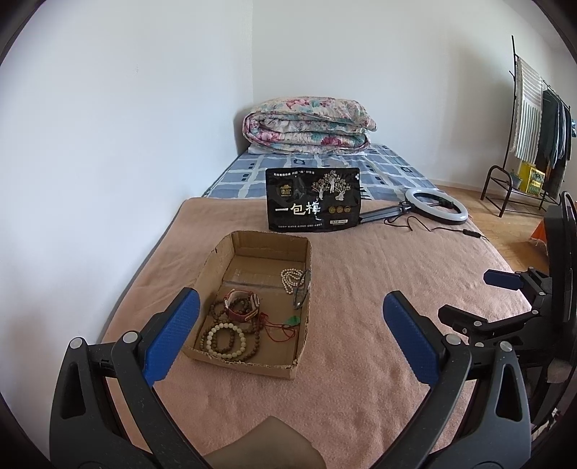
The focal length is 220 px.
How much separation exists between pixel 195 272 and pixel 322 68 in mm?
1598

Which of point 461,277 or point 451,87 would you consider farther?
point 451,87

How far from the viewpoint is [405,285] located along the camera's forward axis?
0.390 meters

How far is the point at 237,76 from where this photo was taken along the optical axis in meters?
1.050

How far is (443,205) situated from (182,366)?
2.928 ft

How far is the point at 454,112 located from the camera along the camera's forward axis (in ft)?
4.396

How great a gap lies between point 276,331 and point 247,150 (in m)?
1.201

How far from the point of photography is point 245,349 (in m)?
0.285

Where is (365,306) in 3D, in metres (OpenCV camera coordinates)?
(0.134, 0.138, 0.356)

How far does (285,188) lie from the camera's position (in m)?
0.519

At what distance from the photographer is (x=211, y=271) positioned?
373 millimetres

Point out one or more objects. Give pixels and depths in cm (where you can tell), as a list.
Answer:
- shallow cardboard box (264, 368): 22.1 cm
- pink blanket (361, 379): 24.5 cm
- black snack pouch (313, 203): 53.4 cm
- clothes rack (537, 137)
- ring light (436, 205)
- folded floral quilt (308, 125): 112.5 cm

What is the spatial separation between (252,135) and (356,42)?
111.0 cm

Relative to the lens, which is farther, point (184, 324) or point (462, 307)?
point (462, 307)

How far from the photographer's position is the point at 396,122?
1484 mm

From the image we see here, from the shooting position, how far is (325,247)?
49.8 cm

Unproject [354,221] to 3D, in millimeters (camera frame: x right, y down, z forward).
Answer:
(168, -16, 558)

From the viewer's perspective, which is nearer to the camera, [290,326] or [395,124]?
[290,326]
